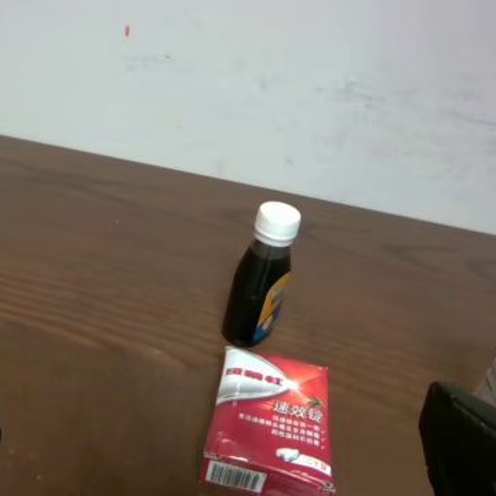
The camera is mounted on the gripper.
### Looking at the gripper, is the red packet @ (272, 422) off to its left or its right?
right

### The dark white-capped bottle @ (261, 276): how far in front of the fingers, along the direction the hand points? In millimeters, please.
209 millimeters

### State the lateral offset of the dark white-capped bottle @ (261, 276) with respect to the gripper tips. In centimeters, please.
right 4.4 centimeters

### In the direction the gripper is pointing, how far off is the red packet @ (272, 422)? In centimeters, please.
11.3 centimeters

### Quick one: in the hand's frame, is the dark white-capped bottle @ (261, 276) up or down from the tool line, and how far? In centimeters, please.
down 8.6 centimeters

